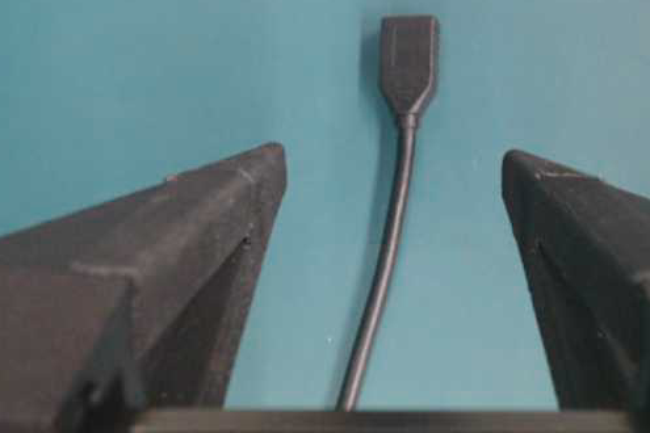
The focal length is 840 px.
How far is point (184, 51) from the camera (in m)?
0.297
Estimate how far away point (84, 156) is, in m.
0.294
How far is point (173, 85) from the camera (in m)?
0.296
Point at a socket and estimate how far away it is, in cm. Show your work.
Pixel: (410, 59)
Opposite edges: (375, 338), (413, 16)
Span in pixels = sqrt((413 - 375)**2 + (338 - 16)**2) = 324 px
Real span ~ 10.7 cm
Depth = focal length * real span / span in pixels = 840 * 10.7 / 324 = 27.7 cm
